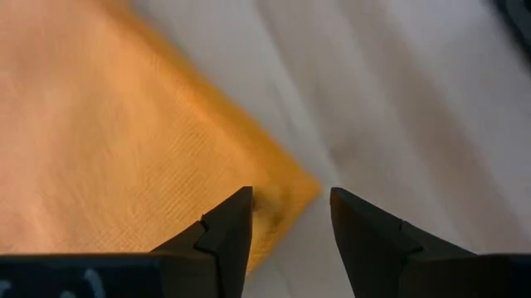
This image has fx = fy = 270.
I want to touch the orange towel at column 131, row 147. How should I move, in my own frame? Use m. left 0.070 meters, up 0.017 meters, forward 0.014 meters
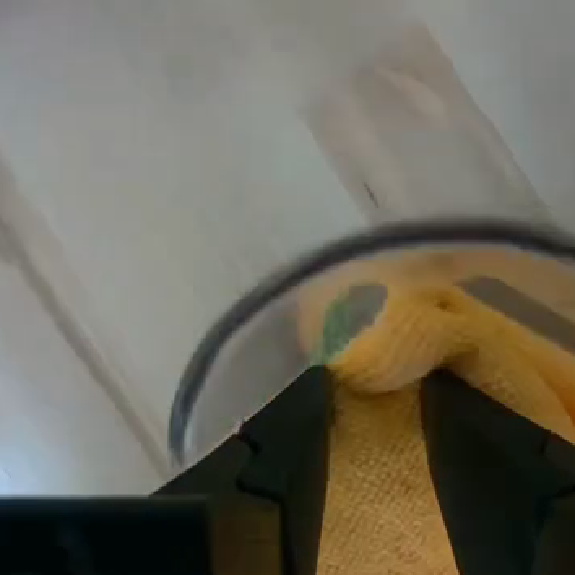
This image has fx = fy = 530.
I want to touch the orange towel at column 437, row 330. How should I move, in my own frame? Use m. right 0.011 meters, up 0.014 meters, back 0.002 meters
